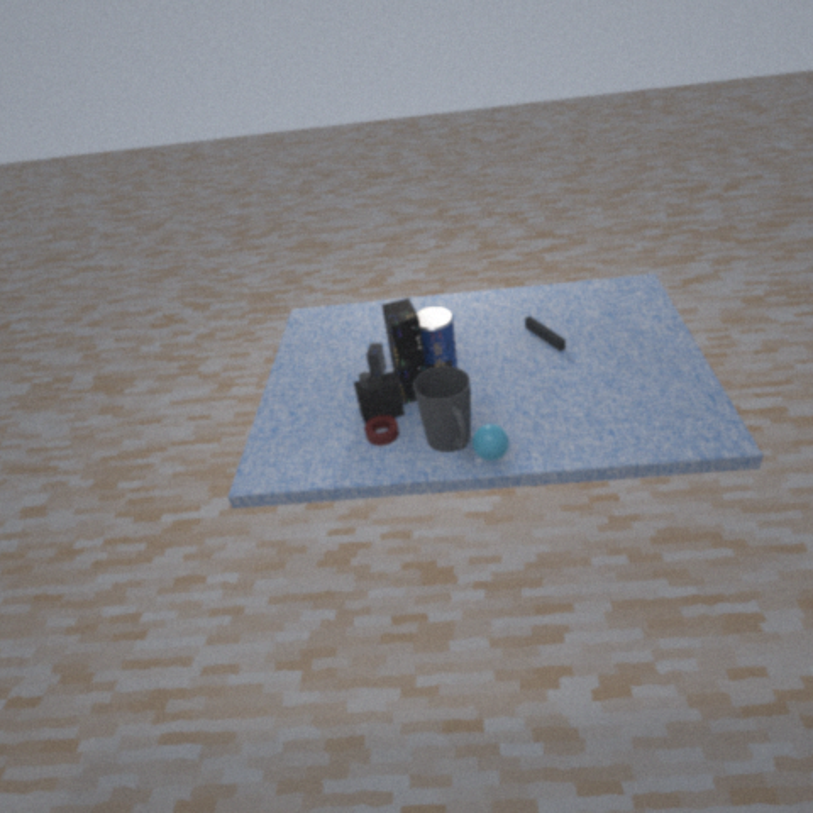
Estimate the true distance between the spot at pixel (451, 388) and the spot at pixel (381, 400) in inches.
4.8
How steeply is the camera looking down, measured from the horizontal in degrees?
38
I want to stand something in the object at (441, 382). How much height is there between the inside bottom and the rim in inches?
4.3
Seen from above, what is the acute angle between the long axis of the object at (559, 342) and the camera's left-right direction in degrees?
62
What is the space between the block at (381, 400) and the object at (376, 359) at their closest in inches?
3.3
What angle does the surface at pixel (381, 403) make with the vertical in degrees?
0
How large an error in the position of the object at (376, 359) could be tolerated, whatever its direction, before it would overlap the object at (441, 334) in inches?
2.5
